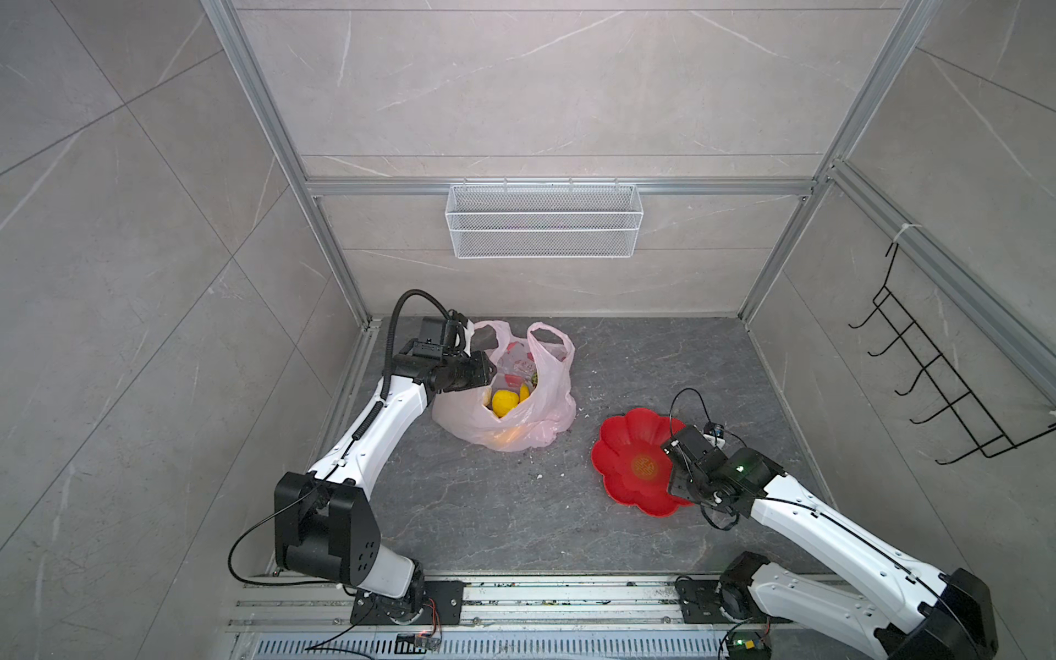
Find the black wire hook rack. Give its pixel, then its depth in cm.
(925, 358), 71.3 cm
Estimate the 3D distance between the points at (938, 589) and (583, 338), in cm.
86.9
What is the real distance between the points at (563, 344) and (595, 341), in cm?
23.5
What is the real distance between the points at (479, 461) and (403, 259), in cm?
58.7
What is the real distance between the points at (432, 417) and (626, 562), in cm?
53.7
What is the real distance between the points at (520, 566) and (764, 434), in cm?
66.2
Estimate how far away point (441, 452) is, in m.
0.95
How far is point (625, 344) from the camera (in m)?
1.17
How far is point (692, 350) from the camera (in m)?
1.16
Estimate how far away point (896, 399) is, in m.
0.72
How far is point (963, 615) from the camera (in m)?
0.43
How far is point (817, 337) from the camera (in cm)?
97.3
